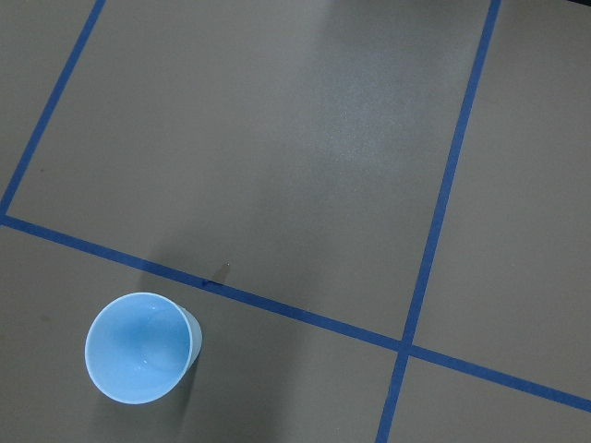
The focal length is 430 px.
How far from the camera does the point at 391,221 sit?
40.1 cm

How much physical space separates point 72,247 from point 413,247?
1.041 feet

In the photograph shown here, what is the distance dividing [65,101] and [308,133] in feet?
0.807

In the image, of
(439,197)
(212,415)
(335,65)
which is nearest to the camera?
(212,415)

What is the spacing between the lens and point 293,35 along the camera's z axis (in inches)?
17.27

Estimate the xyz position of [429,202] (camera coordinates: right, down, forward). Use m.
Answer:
(0.127, -0.016, 0.404)

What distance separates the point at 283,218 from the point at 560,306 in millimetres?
265

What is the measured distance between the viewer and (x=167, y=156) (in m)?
0.414

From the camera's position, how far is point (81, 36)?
0.440m

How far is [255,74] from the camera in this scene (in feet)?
1.412

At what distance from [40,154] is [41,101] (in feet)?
0.183

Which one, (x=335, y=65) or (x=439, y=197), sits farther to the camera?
(x=335, y=65)

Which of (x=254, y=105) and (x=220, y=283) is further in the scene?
(x=254, y=105)

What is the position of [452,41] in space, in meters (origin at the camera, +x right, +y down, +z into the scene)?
(0.160, -0.183, 0.437)

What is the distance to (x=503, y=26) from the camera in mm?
440

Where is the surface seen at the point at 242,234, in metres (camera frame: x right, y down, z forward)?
(-0.050, 0.014, 0.399)

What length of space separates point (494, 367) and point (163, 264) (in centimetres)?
31.1

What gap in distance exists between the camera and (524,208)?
1.322ft

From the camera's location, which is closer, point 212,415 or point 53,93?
point 212,415

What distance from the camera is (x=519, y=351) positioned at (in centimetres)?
37.8

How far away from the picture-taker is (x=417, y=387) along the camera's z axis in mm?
373

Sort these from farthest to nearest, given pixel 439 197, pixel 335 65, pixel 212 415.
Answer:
pixel 335 65 > pixel 439 197 > pixel 212 415

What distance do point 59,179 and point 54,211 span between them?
3.2 centimetres
